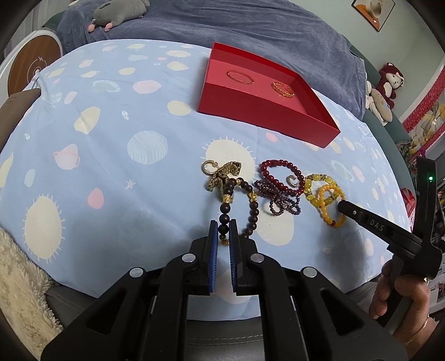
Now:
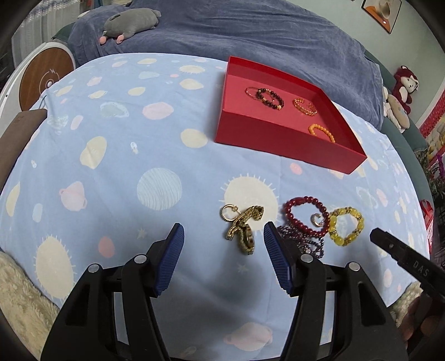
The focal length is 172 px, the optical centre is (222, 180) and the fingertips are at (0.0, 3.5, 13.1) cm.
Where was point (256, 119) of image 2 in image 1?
[235, 90]
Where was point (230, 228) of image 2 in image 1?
[210, 179]
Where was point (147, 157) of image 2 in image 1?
[137, 123]
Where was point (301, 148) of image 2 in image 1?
[277, 120]
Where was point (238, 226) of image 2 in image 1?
[217, 177]
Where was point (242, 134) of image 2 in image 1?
[222, 104]
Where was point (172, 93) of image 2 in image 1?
[160, 73]
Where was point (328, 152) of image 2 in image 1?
[302, 124]
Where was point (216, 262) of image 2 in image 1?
[197, 209]
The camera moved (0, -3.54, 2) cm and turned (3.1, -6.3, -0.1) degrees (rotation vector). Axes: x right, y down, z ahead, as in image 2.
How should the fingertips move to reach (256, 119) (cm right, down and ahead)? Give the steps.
Match in image 1: (235, 90)
Lens distortion: too large to triangulate
Depth by eye ≈ 17.6 cm
Right of the camera ≈ 3.7 cm
Down from the camera ≈ -6.7 cm
Offset = (right, down, depth) - fingertips = (3.7, -6.7, 17.6) - (0.0, 3.5, 13.1) = (3.7, -10.2, 4.5) cm
Between the fingers? no
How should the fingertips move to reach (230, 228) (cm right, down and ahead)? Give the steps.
Match in image 1: (210, 179)
Lens distortion: small
Corrected for the turn = (210, 179) rotated by (-3.1, 6.3, 0.1) degrees = (229, 188)
Parallax in y = 188 - 228 = -40 px
Pixels from centre = 188 - 180 = 8 px
Depth = (focal length · move down - pixels from centre · move ahead) / parallax = (172 · (-3.54) - 8 · 2) / (-40) = (-608.88 - 16) / (-40) = -624.88 / (-40) = 15.6 cm
Right of the camera = (x - centre x) · depth / focal length = (230 - 222) · 15.6 / 172 = 0.7 cm
Down from the camera = (y - centre y) · depth / focal length = (228 - 180) · 15.6 / 172 = 4.4 cm
Offset = (right, down, depth) - fingertips = (0.7, 4.4, 15.6) - (0.0, 3.5, 13.1) = (0.7, 0.9, 2.5) cm
Between the fingers? no
